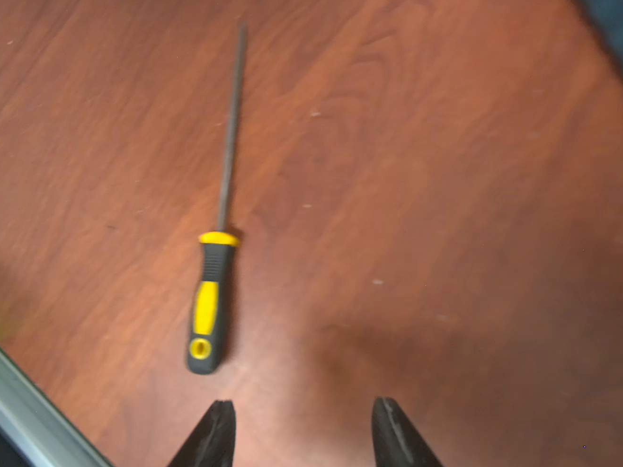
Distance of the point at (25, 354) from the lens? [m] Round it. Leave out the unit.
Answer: 0.16
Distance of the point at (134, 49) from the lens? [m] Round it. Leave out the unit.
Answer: 0.18
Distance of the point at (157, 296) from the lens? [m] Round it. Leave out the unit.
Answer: 0.16
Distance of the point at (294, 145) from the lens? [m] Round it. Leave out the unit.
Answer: 0.16
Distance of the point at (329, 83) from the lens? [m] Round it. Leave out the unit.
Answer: 0.17
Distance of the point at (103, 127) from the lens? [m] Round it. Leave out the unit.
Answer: 0.18
